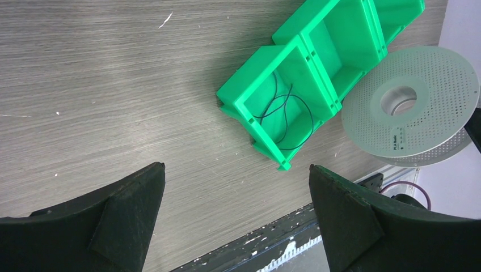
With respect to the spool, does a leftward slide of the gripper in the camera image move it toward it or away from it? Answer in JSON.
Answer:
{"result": "away from it"}
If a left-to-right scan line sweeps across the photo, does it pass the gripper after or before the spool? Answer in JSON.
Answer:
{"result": "before"}
